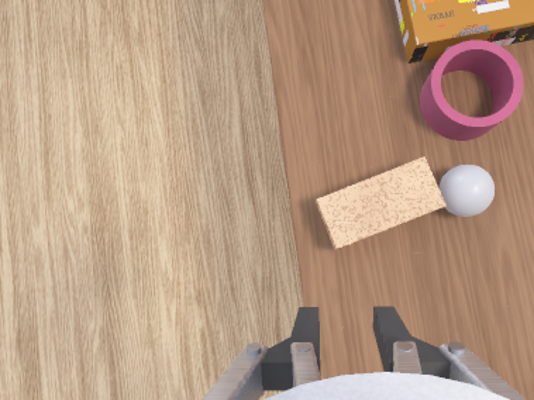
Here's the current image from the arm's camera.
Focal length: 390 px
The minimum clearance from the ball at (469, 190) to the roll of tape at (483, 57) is 0.037 m.
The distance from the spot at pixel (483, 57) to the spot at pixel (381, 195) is 0.196 m.
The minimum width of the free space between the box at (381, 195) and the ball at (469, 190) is 0.005 m.
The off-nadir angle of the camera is 12 deg.
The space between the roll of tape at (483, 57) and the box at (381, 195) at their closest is 0.050 m.
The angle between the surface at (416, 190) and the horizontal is 0 deg.
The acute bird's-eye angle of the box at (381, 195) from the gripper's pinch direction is 21 deg.
